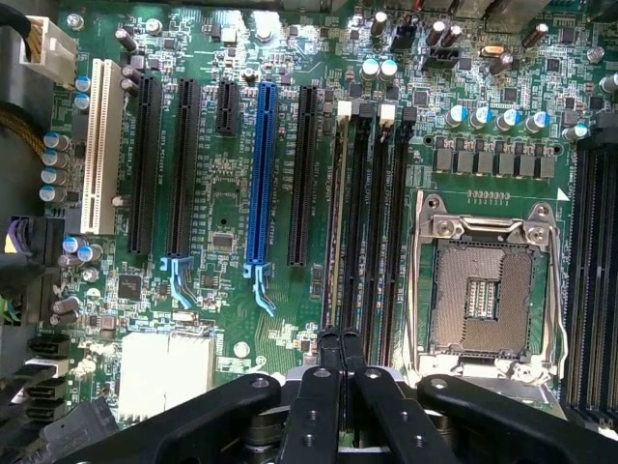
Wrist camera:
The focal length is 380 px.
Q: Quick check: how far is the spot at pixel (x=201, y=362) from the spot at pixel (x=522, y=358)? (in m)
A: 0.162 m
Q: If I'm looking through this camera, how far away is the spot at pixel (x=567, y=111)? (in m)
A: 0.192 m
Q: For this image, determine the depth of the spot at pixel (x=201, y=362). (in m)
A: 0.190 m
